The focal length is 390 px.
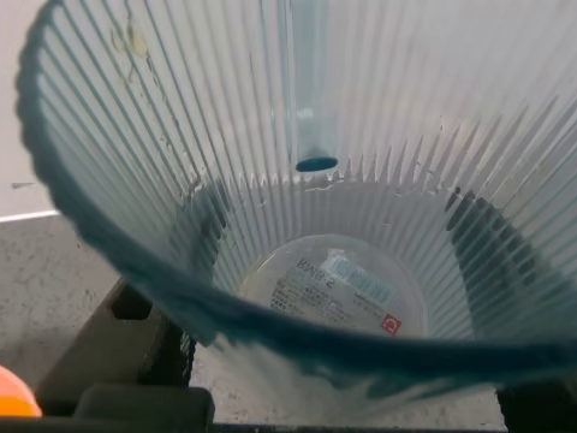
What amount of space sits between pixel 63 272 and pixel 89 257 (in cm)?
2.2

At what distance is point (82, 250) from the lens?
33.5 centimetres

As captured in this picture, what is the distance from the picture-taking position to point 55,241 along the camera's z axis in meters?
0.34

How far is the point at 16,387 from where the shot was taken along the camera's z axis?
206 millimetres

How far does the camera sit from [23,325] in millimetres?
298

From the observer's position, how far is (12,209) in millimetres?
354

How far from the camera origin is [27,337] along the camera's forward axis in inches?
11.52

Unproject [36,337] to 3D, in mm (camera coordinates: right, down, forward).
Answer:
(-186, 89, 292)

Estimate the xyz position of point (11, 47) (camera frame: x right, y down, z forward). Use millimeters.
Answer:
(-172, -105, 247)

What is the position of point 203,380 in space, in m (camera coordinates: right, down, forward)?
(-0.058, 0.113, 0.268)

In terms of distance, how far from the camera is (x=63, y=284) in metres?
0.32

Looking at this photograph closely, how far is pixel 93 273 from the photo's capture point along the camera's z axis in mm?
321

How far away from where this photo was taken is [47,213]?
35.8 cm
